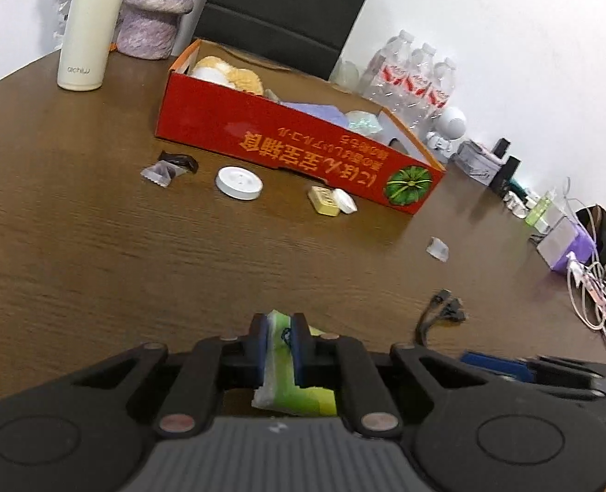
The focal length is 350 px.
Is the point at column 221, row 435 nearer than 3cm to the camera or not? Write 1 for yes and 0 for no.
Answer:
0
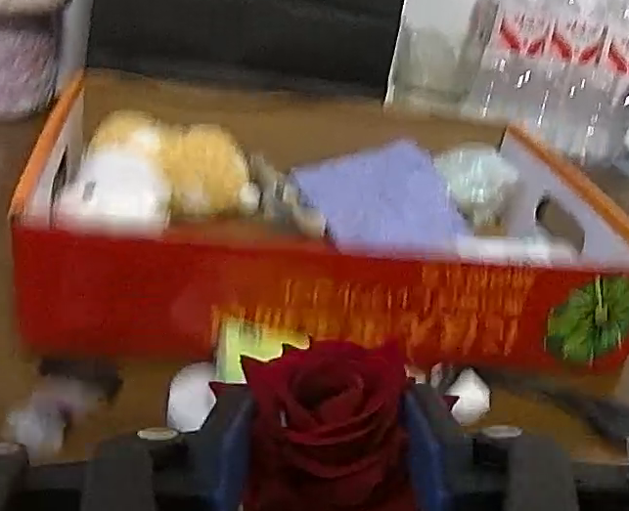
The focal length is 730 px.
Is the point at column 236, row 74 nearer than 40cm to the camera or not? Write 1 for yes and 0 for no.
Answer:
0
